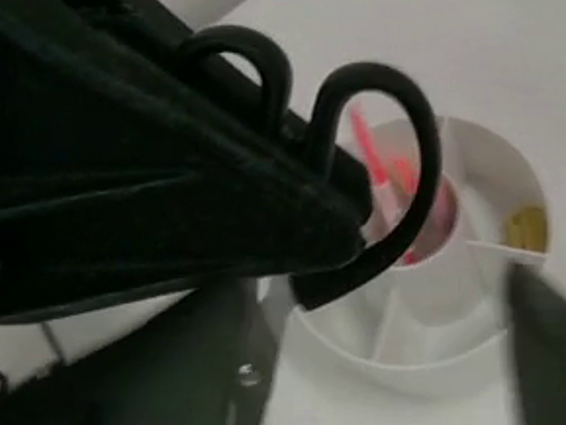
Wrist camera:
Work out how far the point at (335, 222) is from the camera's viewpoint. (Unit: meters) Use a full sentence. The camera sees the point at (335, 222) at a depth of 0.162 meters.
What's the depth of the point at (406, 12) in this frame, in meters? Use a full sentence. Measured from the camera, the point at (406, 12) is 0.597 meters away.
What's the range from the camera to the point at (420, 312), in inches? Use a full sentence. The point at (420, 312) sits 16.3 inches from the camera.
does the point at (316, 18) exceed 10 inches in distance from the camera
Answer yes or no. Yes.
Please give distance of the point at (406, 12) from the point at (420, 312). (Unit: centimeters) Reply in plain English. Straight-line distance, the point at (406, 12) to the point at (420, 312): 28.0 centimeters.
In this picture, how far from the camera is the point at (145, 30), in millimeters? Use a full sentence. The distance between the lens and the point at (145, 30) is 163 millimeters.
